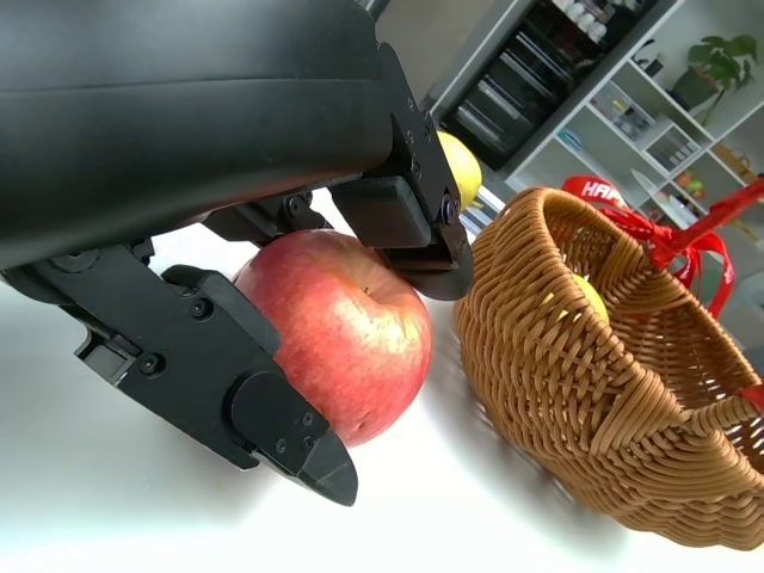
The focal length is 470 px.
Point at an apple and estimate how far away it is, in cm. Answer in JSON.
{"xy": [351, 321], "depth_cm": 13.6}
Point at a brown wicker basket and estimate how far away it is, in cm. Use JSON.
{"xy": [627, 406], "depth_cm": 17.1}
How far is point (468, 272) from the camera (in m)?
0.157
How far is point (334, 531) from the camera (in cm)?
15.5
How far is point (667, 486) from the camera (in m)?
0.178
